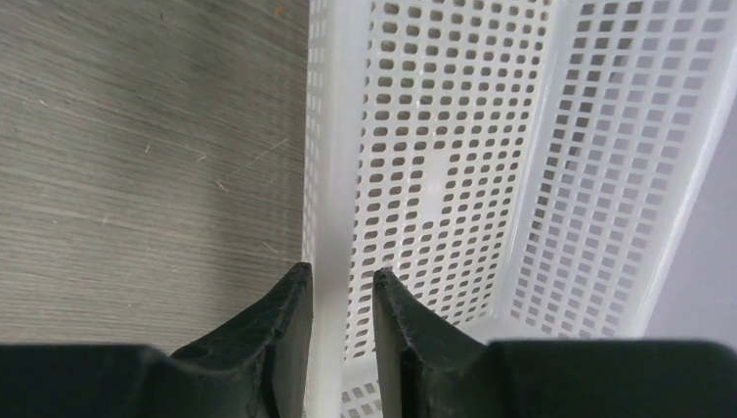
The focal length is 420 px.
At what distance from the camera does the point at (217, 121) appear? 20.8 centimetres
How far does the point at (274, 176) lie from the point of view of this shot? 23.3 centimetres
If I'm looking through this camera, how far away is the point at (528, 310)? 35.9 centimetres
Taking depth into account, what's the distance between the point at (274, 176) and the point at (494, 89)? 15.9 centimetres
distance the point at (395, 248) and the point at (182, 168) 14.6 centimetres
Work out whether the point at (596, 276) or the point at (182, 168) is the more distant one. The point at (596, 276)
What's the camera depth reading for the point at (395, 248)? 28.9 centimetres
